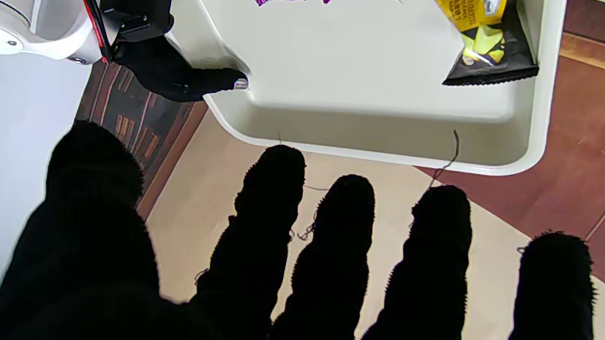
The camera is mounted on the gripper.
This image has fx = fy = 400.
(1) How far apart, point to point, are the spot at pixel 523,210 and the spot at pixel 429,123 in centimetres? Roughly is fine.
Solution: roughly 39 centimetres
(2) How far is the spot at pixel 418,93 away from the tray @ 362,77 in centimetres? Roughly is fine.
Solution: roughly 5 centimetres
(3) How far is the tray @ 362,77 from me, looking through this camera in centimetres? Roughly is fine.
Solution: roughly 38 centimetres
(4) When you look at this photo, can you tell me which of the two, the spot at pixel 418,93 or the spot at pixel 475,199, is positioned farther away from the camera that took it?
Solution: the spot at pixel 475,199
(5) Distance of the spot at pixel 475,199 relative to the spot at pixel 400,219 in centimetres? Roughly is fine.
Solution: roughly 14 centimetres
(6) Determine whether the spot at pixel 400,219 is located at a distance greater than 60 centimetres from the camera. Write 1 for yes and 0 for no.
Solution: 1
